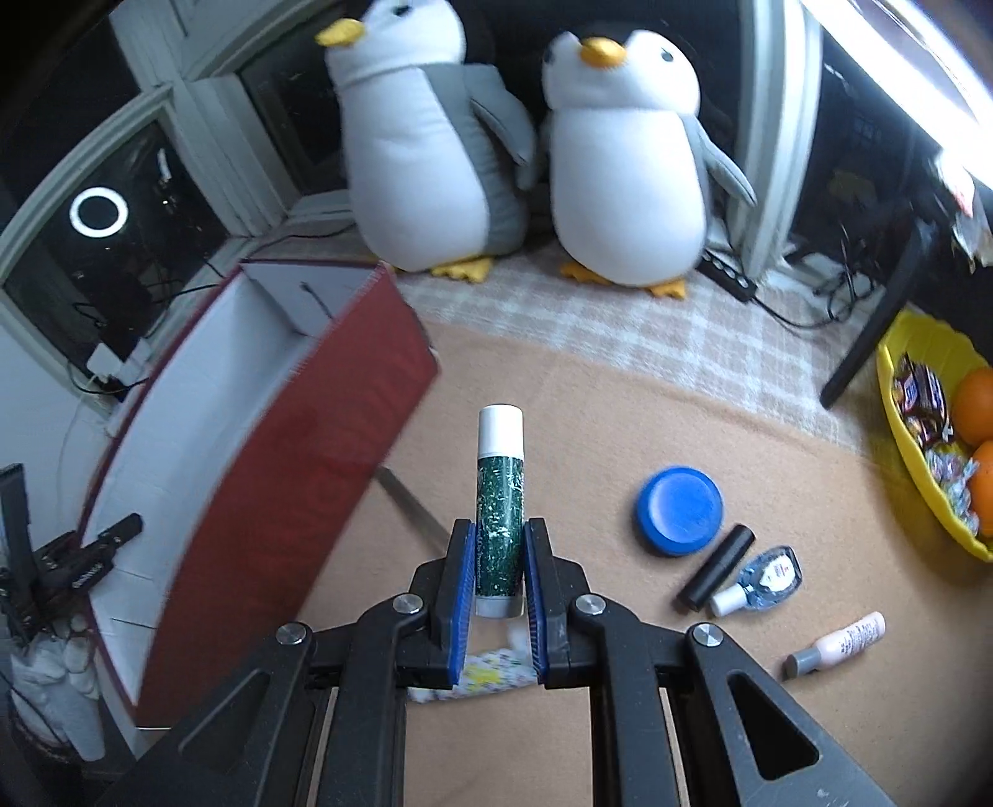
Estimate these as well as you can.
Q1. What would you say the width of the glue stick at pixel (x=498, y=503) is? Tell me briefly.
A1. Best guess: 1.5 cm.

Q2. How far away does the glue stick at pixel (x=498, y=503) sit from the point where this was shot? Tell me briefly.
A2. 11.8 cm.

Q3. Check the length of the glue stick at pixel (x=498, y=503). Tell me briefly.
A3. Roughly 7.1 cm.

